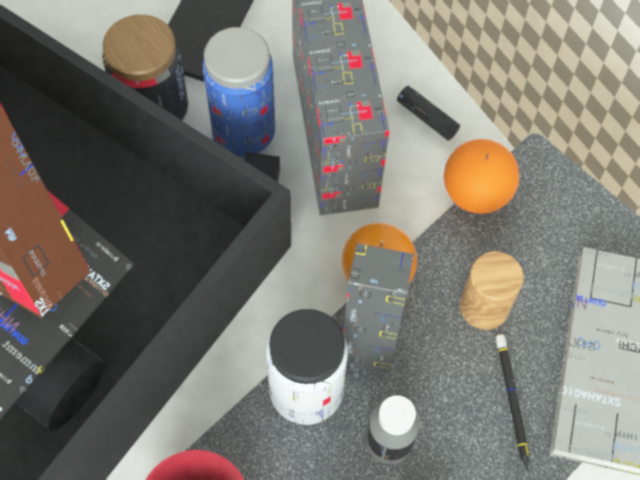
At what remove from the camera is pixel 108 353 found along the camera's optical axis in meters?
1.068

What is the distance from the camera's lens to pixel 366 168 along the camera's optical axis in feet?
3.470

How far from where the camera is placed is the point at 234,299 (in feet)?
3.453

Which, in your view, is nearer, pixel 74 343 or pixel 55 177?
pixel 74 343

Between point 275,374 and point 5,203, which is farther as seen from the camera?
point 275,374

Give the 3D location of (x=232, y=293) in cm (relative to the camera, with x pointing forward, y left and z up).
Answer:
(103.6, 8.0, -4.9)

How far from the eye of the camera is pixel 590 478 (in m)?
1.028

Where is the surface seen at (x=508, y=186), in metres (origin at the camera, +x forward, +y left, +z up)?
(1.090, -0.181, 0.051)

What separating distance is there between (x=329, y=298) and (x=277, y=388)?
0.492 feet

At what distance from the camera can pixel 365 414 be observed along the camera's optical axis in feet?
3.440

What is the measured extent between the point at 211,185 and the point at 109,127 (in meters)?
0.133

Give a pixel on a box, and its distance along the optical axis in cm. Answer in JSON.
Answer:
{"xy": [340, 103], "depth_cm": 101.1}

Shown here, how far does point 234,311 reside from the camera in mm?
1075

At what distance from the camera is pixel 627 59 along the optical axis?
54.27 inches

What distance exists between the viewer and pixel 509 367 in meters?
1.061

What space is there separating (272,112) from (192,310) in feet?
0.825

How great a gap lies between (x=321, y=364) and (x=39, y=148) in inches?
16.40

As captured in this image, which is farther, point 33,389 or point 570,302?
point 570,302
